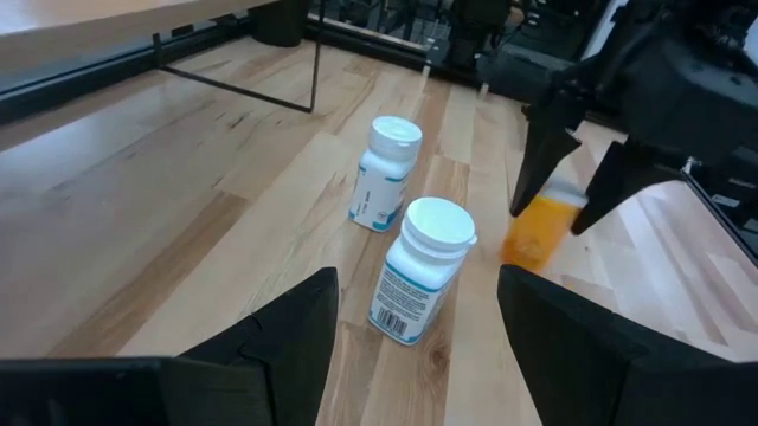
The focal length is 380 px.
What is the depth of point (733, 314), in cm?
33.5
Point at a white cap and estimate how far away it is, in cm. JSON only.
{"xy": [396, 136], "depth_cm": 27.8}
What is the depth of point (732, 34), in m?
0.20
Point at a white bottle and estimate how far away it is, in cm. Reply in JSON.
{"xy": [430, 247], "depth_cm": 20.1}
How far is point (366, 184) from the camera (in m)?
0.30
